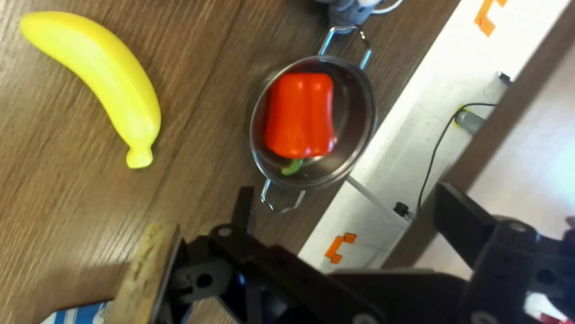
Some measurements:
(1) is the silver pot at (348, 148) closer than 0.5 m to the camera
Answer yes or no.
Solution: yes
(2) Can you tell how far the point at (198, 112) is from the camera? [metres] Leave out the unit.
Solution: 0.23
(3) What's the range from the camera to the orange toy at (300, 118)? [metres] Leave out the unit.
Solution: 0.23
